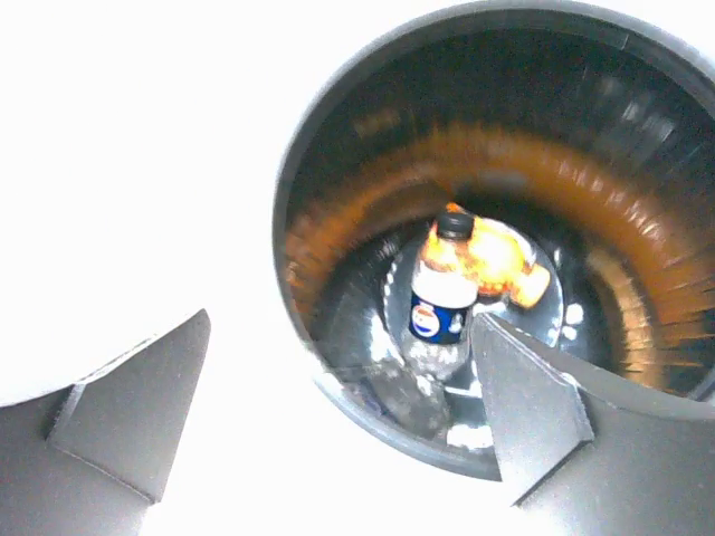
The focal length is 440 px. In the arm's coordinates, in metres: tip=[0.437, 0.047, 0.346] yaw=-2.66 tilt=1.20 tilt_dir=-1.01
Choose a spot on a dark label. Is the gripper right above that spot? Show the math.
Dark label: at (442, 304)
Going straight down, the gripper lands at: (412, 379)
Offset right in the picture ≈ 0.033 m
Offset up in the picture ≈ 0.057 m
Picture right, in the arm's axes = (cos(yaw), sin(yaw)) = (cos(-2.66), sin(-2.66)) = (-0.886, -0.463)
Picture up, in the arm's axes = (-sin(yaw), cos(yaw)) = (0.463, -0.886)
Move = offset right · picture right + offset up · picture up = 0.033 · (-0.886, -0.463) + 0.057 · (0.463, -0.886) = (-0.003, -0.066) m
Goal = tip + move = (0.437, 0.047) + (-0.003, -0.066) = (0.434, -0.019) m
Length of the move = √((-0.003)² + (-0.066)²) = 0.066 m
Lined up (within 0.02 m)? 0.066 ≥ 0.02, so no
